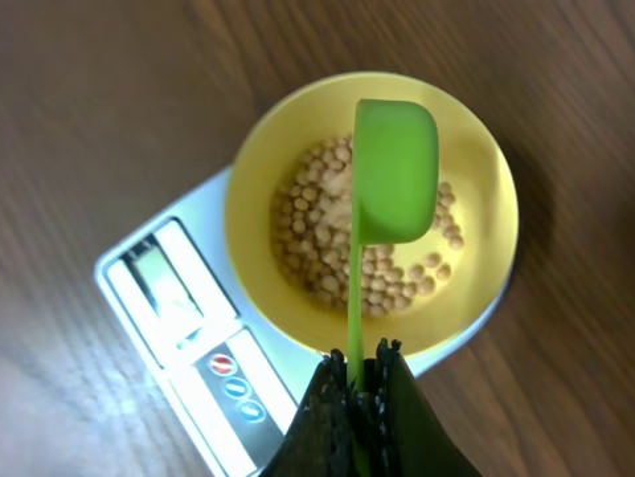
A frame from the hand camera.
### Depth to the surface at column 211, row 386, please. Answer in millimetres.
238 mm

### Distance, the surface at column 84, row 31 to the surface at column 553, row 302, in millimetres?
338 mm

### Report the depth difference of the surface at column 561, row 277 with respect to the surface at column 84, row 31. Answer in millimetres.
-42 mm

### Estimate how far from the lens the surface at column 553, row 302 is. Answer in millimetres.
242 mm

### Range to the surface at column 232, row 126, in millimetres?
270 mm

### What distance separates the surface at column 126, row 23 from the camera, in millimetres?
283 mm

